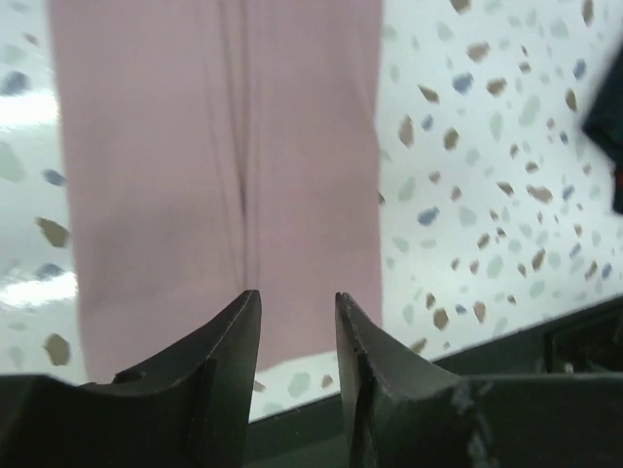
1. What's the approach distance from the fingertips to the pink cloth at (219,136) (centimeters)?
approx. 12.2 cm
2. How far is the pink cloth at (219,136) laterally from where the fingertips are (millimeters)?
51 mm left
